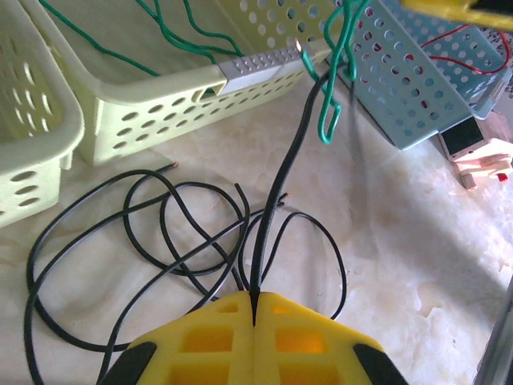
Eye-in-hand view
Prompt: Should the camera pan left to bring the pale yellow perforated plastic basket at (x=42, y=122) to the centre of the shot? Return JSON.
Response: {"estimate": "yes"}

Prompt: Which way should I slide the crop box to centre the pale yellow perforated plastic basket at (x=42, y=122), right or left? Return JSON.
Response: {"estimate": "left"}

